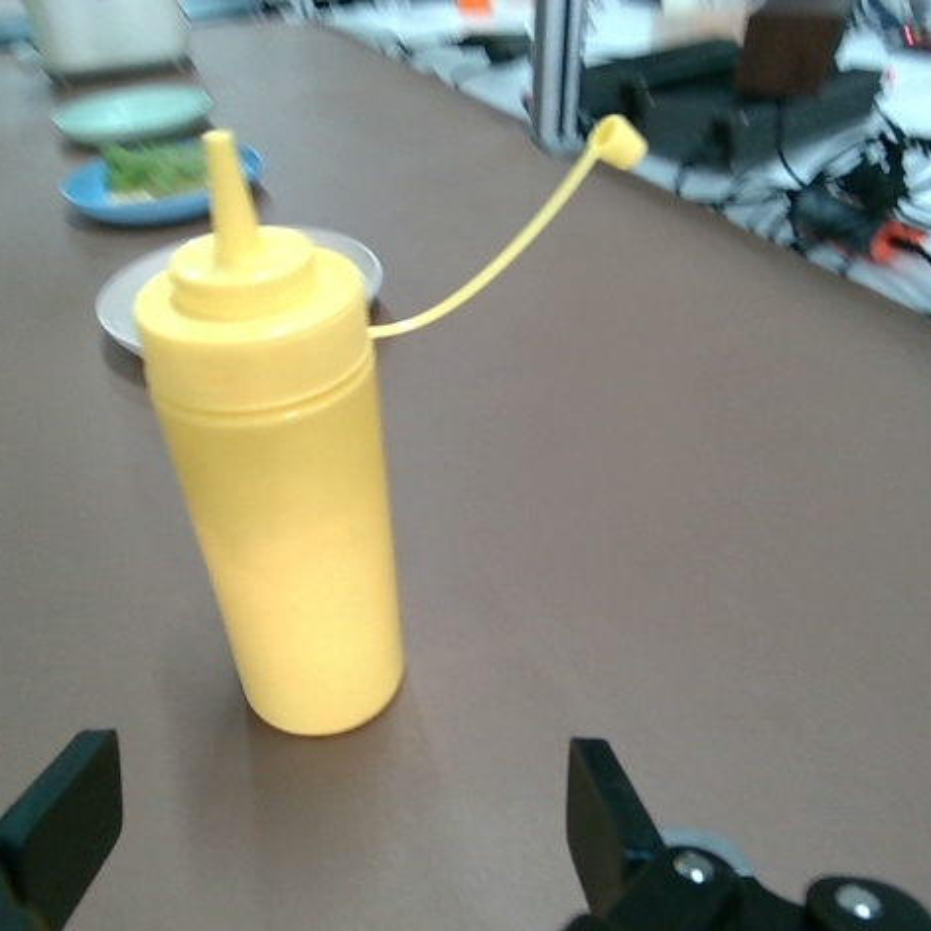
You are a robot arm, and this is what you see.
lateral gap from the jaws to the bottle at column 259, row 350: Left: 2.2 cm
fingers to the bottle at column 259, row 350 forward along the gripper's axis: 2.4 cm
